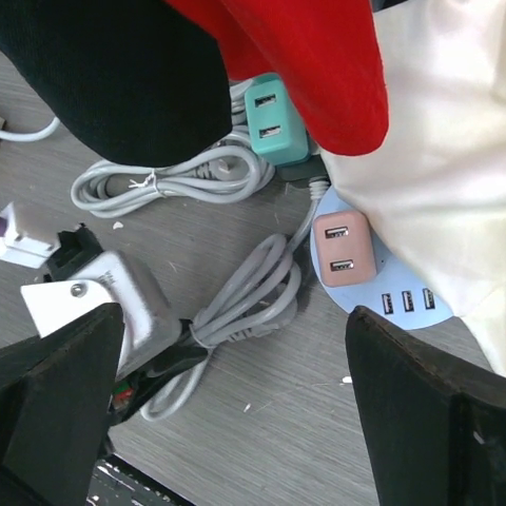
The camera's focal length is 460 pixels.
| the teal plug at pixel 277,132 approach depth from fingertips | 0.135 m |
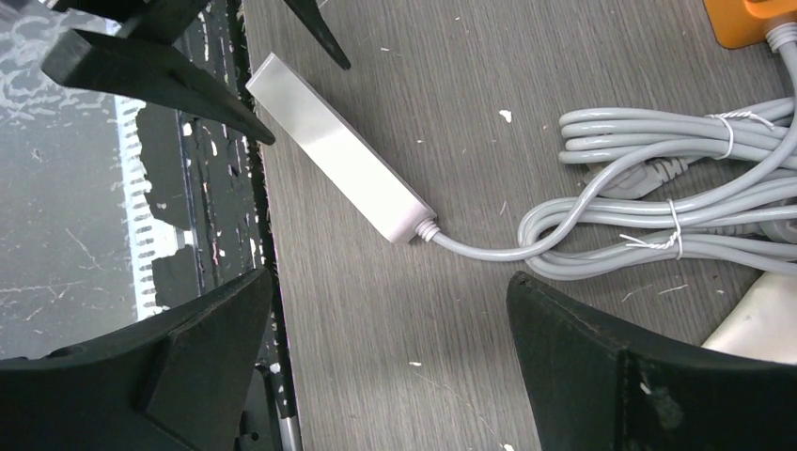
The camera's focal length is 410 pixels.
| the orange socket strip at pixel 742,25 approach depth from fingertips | 0.156 m |
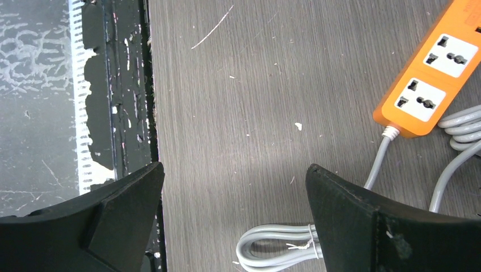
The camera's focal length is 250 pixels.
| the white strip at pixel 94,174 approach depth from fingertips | 0.109 m |
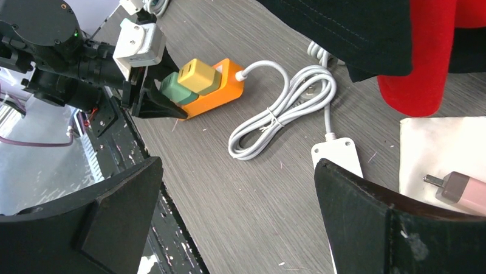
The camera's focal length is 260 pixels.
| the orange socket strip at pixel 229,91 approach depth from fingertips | 0.202 m |
